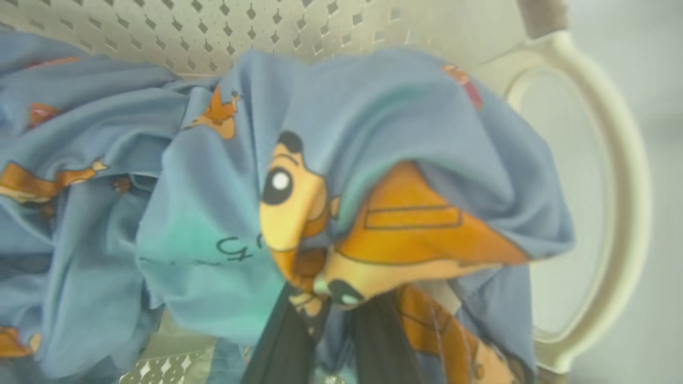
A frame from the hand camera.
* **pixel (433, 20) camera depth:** 20 centimeters
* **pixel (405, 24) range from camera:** 20 centimeters
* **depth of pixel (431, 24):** 20 centimeters
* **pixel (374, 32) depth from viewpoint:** 20 centimeters
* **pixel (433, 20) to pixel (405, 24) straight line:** 2 centimeters
